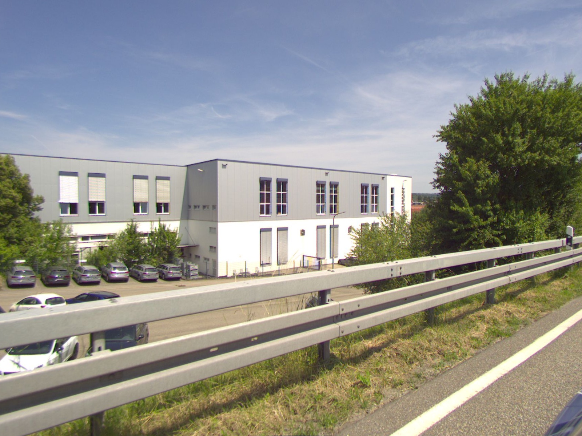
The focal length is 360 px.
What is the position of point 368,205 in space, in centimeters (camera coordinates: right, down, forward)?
(1434, -232, 6620)

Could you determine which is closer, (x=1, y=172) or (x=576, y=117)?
(x=576, y=117)

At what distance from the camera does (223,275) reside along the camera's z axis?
47.9m

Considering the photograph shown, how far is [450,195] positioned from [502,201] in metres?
2.95

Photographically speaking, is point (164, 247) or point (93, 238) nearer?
point (164, 247)

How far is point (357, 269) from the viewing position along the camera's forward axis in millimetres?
21645

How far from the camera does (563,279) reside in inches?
307

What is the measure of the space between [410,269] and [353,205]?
4512 centimetres

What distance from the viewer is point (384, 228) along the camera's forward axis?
20.9 metres

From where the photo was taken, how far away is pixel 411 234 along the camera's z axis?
21276mm

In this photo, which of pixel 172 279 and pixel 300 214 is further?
pixel 300 214

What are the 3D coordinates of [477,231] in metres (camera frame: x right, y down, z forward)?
(9.33, 0.64, 17.90)

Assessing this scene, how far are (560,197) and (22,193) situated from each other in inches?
1783

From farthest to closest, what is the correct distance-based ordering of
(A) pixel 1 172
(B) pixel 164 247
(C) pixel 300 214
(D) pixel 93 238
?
(C) pixel 300 214, (D) pixel 93 238, (B) pixel 164 247, (A) pixel 1 172

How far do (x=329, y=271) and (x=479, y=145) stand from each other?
116ft

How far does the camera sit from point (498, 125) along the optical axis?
19.1 meters

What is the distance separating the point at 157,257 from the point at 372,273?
2875 centimetres

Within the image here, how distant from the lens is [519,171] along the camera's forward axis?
20.6 metres

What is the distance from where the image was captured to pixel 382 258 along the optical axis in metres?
19.1

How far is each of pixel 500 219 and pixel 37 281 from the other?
1453 inches

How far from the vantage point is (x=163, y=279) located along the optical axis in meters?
38.1

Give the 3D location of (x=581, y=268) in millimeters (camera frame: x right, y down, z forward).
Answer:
(7393, 1232, 9031)

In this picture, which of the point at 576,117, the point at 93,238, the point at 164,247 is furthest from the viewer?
the point at 93,238
